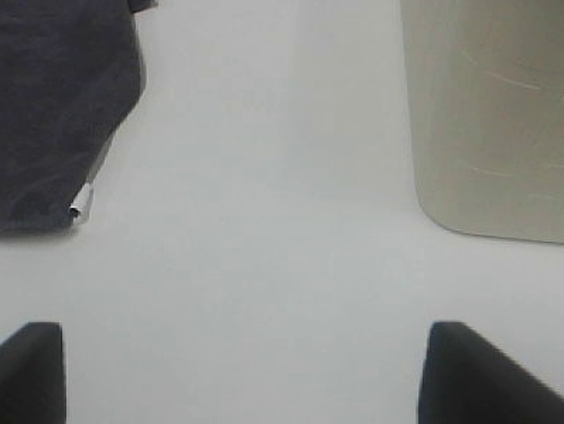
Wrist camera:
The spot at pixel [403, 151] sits 19.1in from the camera.
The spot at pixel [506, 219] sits 17.0in from the camera.
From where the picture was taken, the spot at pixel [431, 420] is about 4.7in away.
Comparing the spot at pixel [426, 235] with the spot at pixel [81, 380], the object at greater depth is the spot at pixel [426, 235].
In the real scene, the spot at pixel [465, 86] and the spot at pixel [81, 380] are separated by 9.9in, point to point.
